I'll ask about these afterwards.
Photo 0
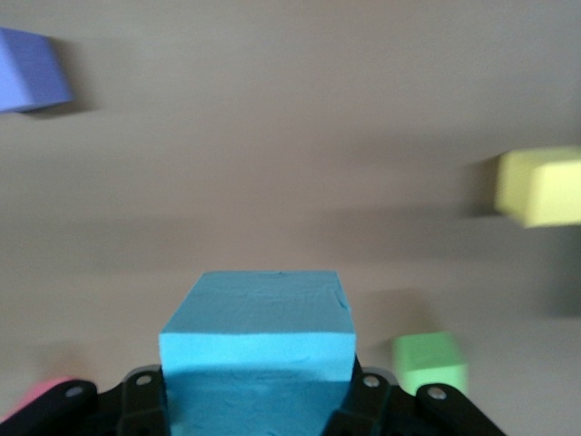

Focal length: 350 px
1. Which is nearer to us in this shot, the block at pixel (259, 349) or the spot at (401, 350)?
block at pixel (259, 349)
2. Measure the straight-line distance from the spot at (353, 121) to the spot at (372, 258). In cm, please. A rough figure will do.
16
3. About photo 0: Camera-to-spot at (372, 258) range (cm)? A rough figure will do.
42
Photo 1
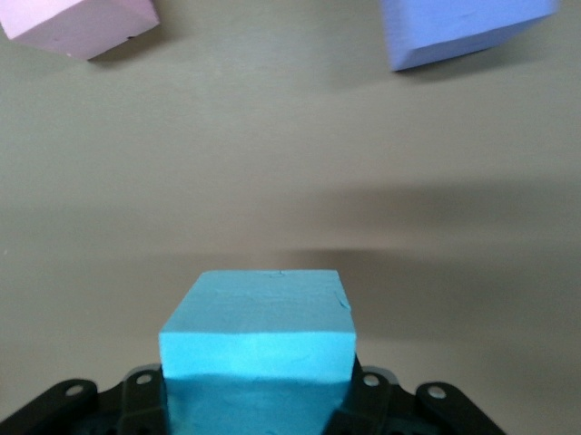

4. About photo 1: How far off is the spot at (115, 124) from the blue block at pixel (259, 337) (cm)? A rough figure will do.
23
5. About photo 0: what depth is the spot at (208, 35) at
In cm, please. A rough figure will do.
33
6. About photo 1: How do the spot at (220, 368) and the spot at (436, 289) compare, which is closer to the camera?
spot at (220, 368)
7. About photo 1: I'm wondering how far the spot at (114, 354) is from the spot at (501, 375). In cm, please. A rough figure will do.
33
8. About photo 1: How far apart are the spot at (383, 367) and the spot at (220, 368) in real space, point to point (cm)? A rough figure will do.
20
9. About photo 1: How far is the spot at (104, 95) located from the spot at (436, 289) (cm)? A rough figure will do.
29
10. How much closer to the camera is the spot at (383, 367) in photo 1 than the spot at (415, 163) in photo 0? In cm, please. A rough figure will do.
10
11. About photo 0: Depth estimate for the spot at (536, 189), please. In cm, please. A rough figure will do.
31
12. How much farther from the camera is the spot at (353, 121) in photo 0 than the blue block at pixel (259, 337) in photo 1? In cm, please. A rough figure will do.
25
